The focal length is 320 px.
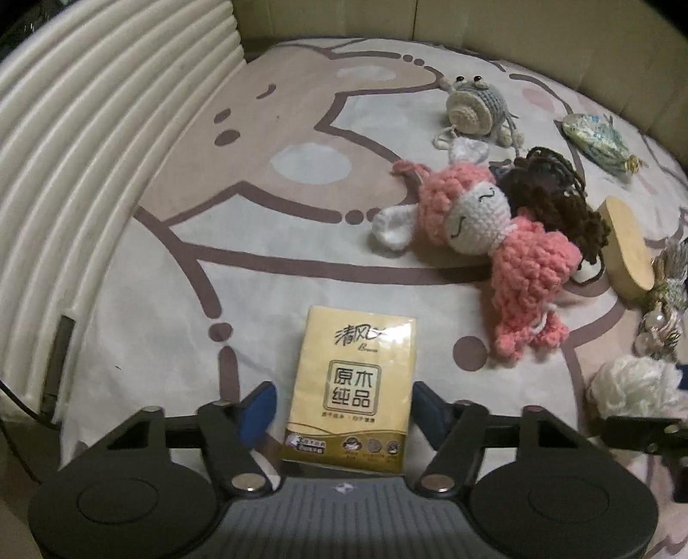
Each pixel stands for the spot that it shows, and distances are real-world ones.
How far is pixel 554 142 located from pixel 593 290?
0.552 feet

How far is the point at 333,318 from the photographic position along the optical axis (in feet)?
0.511

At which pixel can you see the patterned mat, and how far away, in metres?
(258, 241), 0.204 metres

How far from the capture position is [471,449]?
0.074 metres

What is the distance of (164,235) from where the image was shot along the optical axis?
214 millimetres

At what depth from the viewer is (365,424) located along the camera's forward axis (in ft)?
0.451

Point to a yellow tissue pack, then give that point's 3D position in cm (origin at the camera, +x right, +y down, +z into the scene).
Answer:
(351, 383), at (0.2, 3.0, 14.4)

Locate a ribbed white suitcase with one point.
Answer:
(86, 151)

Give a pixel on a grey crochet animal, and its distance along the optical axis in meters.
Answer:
(473, 108), 0.206 meters

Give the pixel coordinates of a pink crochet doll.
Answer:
[516, 241]

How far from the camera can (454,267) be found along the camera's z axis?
19.0cm

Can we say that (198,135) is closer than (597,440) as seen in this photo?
No

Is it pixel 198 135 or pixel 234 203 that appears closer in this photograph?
pixel 234 203

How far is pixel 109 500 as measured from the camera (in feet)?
0.145

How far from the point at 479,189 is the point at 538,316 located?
7.8cm

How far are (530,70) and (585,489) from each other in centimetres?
48.6

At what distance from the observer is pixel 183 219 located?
217 millimetres

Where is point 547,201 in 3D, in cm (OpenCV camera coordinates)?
(11.8, -6.7, 15.4)

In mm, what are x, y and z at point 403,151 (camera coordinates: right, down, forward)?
(46, -130, 229)

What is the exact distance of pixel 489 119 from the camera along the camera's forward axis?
0.211 m

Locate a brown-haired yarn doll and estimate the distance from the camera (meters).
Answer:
[555, 202], 0.152 meters

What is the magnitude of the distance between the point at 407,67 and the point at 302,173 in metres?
0.208

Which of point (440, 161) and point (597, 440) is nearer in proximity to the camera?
point (597, 440)
